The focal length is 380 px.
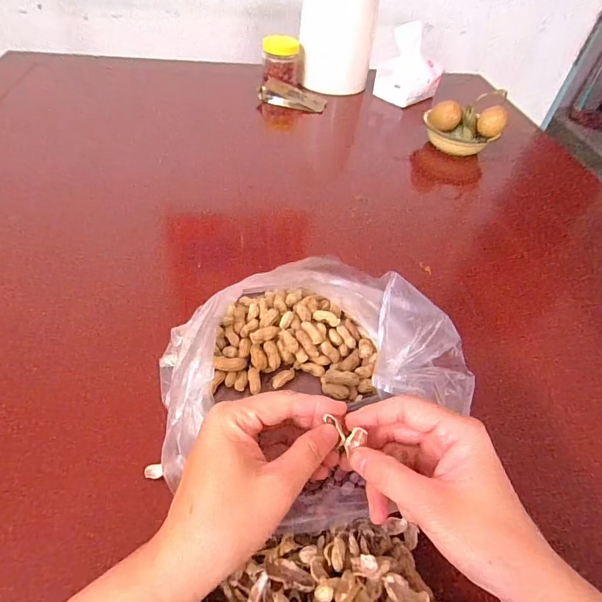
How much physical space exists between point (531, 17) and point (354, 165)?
2.977 feet

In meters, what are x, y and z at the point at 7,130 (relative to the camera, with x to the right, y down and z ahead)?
(-0.506, -0.293, 0.656)

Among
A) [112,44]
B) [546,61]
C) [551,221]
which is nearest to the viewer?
[551,221]

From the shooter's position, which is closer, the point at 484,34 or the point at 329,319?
the point at 329,319

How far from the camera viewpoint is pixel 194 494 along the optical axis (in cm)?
20.6

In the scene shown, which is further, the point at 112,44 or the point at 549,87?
the point at 549,87

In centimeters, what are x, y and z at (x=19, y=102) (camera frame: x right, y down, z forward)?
(-52.2, -36.8, 70.7)

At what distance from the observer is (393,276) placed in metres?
0.298

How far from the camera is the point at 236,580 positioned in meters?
0.241

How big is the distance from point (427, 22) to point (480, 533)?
1606 millimetres

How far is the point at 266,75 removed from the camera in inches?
31.54

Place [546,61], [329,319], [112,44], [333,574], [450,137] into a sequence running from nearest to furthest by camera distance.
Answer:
[333,574], [329,319], [450,137], [112,44], [546,61]

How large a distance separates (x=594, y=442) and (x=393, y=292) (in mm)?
549

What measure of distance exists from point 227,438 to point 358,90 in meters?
0.848

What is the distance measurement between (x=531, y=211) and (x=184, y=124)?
81.2 cm

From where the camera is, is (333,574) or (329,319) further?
(329,319)

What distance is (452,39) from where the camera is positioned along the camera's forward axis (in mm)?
1343

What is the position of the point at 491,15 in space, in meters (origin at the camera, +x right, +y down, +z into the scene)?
(0.636, -0.955, 1.274)

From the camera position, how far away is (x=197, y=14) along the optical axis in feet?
3.957

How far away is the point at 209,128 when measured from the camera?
92.3 cm

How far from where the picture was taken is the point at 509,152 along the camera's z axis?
0.856 meters

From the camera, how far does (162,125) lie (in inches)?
34.48

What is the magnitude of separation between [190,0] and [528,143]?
3.573 ft
